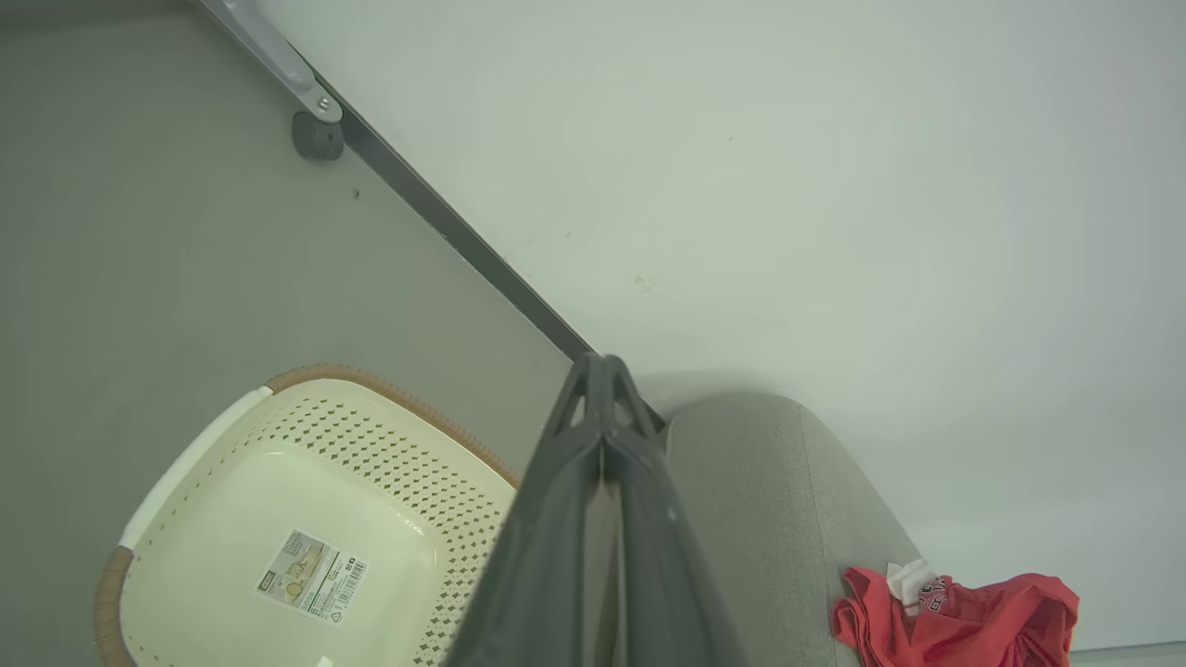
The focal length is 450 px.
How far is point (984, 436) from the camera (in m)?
0.744
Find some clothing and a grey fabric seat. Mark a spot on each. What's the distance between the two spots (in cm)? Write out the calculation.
Clothing: at (994, 626), depth ≈ 44.9 cm
Grey fabric seat: at (792, 520), depth ≈ 56.3 cm
Offset in the image plane ≈ 18.6 cm
Depth offset = 56.3 - 44.9 = 11.4 cm
Straight-line distance = √(offset in the image plane² + depth offset²) = √(18.6² + 11.4²) = 21.8 cm
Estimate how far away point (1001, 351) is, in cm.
63.7
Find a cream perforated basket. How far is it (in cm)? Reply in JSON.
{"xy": [331, 483], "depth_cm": 45.9}
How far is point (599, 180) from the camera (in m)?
0.596
